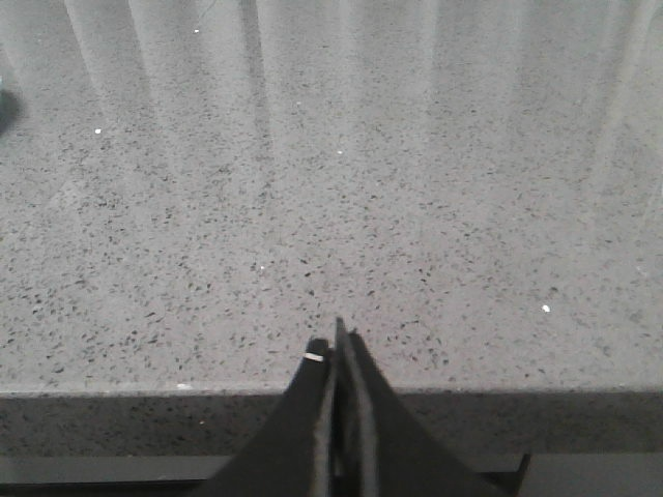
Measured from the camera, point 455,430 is 17.0 cm away.
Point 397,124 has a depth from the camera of 32.1 cm.
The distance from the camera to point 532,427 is 16.8 cm.
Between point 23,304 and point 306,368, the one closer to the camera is point 306,368.
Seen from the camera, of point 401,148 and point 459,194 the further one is point 401,148.
